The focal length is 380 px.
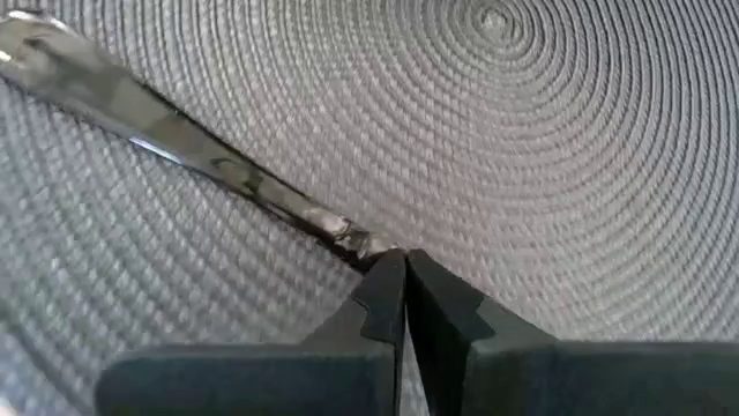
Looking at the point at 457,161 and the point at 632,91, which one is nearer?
the point at 457,161

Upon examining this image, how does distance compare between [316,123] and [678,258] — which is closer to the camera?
[316,123]

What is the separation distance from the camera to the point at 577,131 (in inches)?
5.56

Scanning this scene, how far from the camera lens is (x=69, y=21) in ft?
0.343

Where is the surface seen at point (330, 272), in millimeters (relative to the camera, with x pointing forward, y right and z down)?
(105, -10, 17)

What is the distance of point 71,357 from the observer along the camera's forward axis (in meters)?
0.085

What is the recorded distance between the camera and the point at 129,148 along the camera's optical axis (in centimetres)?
10.1

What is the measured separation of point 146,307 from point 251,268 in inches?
1.04

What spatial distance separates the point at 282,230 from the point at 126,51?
6.7cm

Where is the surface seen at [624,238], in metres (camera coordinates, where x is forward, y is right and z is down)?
(0.135, 0.094, 0.010)

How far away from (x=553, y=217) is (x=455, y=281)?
0.067 metres

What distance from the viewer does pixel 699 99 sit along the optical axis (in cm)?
15.8

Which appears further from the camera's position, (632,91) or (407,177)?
(632,91)

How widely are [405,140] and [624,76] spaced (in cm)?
10.4

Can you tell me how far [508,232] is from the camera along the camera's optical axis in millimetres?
124

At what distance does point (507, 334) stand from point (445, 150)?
7.4cm

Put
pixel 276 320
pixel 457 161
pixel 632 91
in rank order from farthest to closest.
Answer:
pixel 632 91 → pixel 457 161 → pixel 276 320

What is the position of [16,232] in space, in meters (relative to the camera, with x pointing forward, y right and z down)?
(0.089, -0.083, 0.005)

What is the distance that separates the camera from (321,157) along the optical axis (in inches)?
4.51

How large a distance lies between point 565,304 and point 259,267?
0.098 meters

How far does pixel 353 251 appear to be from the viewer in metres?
0.108

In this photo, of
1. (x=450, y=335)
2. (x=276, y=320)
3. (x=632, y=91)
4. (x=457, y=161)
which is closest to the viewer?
(x=450, y=335)

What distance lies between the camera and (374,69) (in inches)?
4.90
